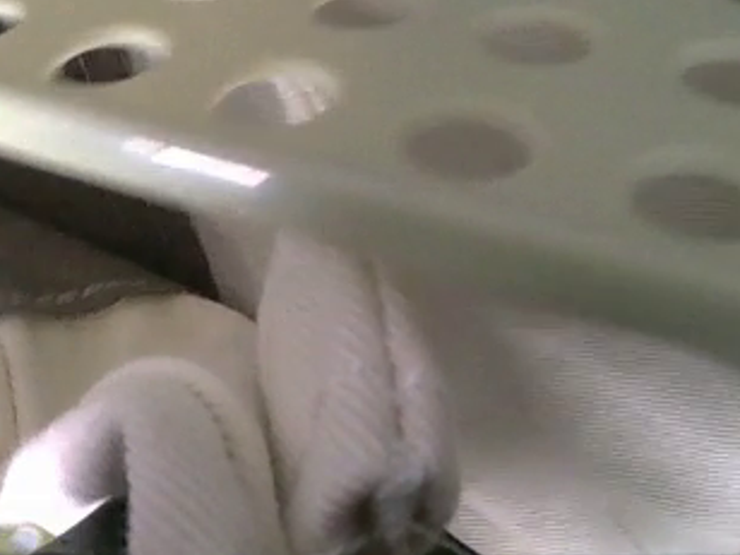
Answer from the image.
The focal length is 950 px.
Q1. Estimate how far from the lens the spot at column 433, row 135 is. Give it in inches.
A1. 3.0 in or so.

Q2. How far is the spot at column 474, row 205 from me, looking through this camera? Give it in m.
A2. It's roughly 0.070 m from the lens.

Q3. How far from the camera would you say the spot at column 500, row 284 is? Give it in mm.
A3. 69 mm or so.

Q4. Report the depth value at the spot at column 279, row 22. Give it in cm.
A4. The depth is 8.6 cm.

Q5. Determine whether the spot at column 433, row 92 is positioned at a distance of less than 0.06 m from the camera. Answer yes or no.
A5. no

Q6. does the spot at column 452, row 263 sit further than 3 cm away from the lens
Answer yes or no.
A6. yes

